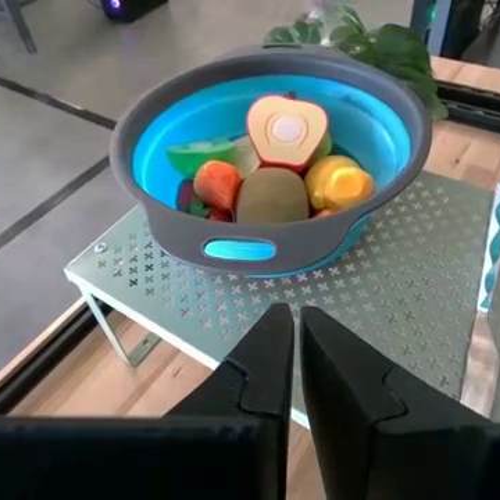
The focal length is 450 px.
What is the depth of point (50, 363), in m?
0.44
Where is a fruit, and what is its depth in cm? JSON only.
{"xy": [271, 203], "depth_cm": 28.4}
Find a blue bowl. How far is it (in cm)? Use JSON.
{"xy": [190, 110], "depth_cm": 34.1}
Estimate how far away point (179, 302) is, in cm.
29.6
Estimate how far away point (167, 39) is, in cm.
301.3
